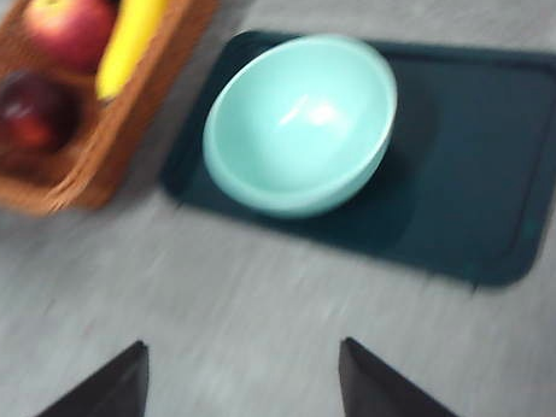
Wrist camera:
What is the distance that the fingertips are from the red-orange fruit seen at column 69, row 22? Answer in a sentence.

The distance separating the red-orange fruit seen at column 69, row 22 from the fingertips is 15.9 inches.

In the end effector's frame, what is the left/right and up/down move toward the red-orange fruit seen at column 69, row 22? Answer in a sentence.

Aligning the claw with the red-orange fruit seen at column 69, row 22 in the tool frame takes 5.5 inches left and 2.6 inches up.

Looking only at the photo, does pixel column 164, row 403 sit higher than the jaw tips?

No.

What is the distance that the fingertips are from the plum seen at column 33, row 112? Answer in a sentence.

The distance separating the plum seen at column 33, row 112 from the fingertips is 14.9 inches.

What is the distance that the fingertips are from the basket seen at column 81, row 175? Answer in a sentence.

The distance separating the basket seen at column 81, row 175 from the fingertips is 11.4 inches.

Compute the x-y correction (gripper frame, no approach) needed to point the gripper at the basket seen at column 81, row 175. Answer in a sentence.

In the gripper's own frame, pointing the fingers straight at the basket seen at column 81, row 175 calls for a shift of 4.4 inches left and 1.3 inches down.

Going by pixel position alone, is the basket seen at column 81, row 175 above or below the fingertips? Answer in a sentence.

The basket seen at column 81, row 175 appears above the fingertips in the shot.

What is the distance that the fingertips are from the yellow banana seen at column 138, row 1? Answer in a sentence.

The distance separating the yellow banana seen at column 138, row 1 from the fingertips is 15.2 inches.

